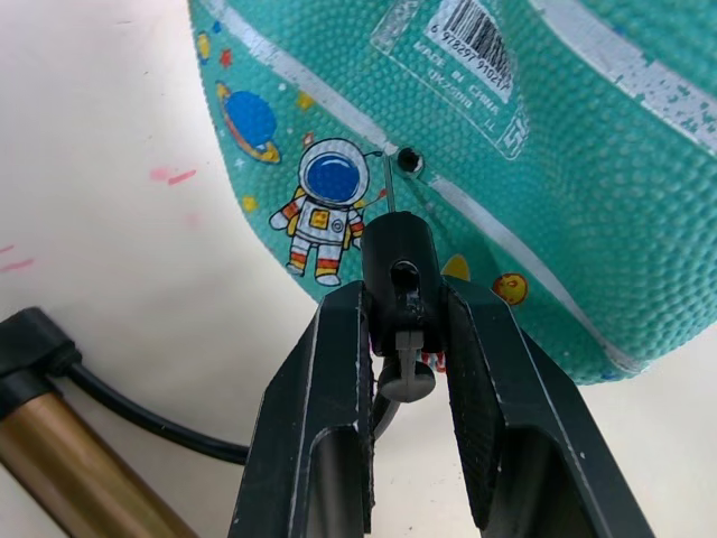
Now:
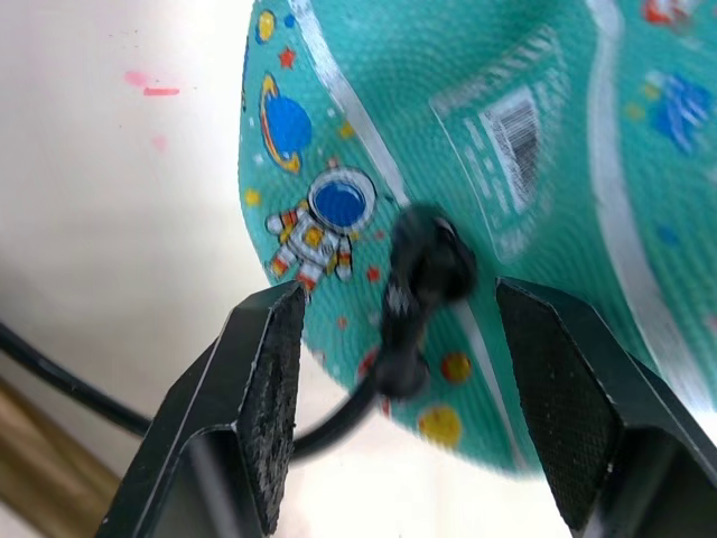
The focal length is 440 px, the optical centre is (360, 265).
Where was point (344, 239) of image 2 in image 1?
[351, 211]
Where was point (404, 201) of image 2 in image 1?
[393, 149]
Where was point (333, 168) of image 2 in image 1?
[310, 145]
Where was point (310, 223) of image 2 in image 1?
[313, 208]
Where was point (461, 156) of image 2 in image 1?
[427, 81]
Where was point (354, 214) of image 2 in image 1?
[351, 183]
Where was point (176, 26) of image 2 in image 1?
[179, 119]
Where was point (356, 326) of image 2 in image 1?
hidden
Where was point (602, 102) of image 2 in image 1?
out of view
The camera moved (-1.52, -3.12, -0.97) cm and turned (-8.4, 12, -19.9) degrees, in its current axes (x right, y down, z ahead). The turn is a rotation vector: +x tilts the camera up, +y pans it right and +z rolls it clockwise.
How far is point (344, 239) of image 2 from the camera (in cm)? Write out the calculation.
Match in image 1: (351, 211)
Lens distortion: small
Corrected for the turn = (351, 211) rotated by (8.4, -12, 19.9) degrees = (289, 127)
Shift in y = 127 - 239 = -112 px
Pixels from centre = 127 - 265 = -138 px
Depth = (focal length · move down - pixels from centre · move ahead) / shift = (440 · (-3.12) - (-138) · (-0.97)) / (-112) = (-1372.8 - 133.86) / (-112) = -1506.66 / (-112) = 13.5 cm
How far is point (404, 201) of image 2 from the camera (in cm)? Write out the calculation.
Match in image 1: (393, 149)
Lens distortion: small
Corrected for the turn = (393, 149) rotated by (8.4, -12, 19.9) degrees = (353, 82)
Shift in y = 82 - 201 = -119 px
Pixels from centre = 82 - 265 = -183 px
Depth = (focal length · move down - pixels from centre · move ahead) / shift = (440 · (-3.12) - (-183) · (-0.97)) / (-119) = (-1372.8 - 177.51) / (-119) = -1550.31 / (-119) = 13.0 cm
